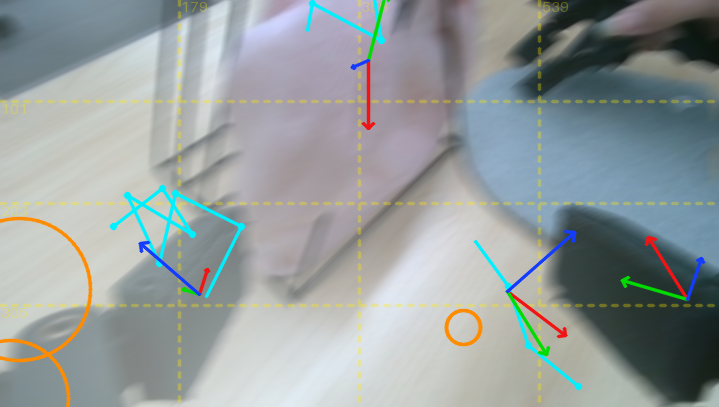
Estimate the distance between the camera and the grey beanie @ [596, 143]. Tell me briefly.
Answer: 323 millimetres.
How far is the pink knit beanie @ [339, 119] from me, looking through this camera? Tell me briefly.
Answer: It's 137 millimetres away.
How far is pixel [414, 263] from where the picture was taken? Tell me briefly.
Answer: 252 millimetres.
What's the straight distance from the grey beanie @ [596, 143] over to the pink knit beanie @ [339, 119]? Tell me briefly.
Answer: Straight line: 286 millimetres.
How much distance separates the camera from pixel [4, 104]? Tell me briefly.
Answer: Approximately 323 millimetres.
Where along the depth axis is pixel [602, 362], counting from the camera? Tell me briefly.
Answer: Its depth is about 219 millimetres.
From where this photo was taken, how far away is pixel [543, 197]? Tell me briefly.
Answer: 282 millimetres from the camera.
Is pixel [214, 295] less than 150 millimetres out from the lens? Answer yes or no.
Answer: Yes
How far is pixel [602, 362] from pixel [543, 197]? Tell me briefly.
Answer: Around 118 millimetres, point to point.
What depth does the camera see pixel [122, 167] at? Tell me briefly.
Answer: Around 289 millimetres.
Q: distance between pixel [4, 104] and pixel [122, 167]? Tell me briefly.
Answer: It's about 144 millimetres.
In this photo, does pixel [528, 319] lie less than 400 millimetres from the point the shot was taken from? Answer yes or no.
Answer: Yes
